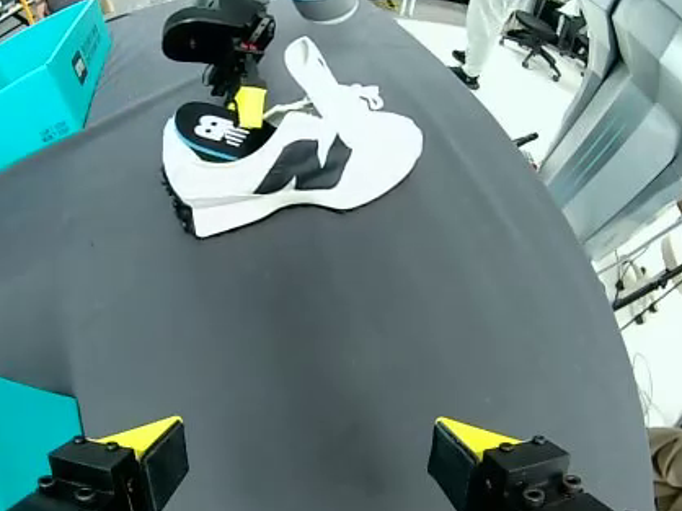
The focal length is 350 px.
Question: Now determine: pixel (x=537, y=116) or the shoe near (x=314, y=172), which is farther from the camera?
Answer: pixel (x=537, y=116)

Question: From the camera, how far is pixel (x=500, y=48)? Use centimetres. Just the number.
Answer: 252.7

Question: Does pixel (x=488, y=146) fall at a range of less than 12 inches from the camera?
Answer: no

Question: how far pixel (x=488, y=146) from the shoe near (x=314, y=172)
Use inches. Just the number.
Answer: 12.2

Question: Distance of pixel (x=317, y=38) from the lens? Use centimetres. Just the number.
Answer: 58.0

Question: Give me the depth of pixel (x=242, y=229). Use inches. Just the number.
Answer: 13.7

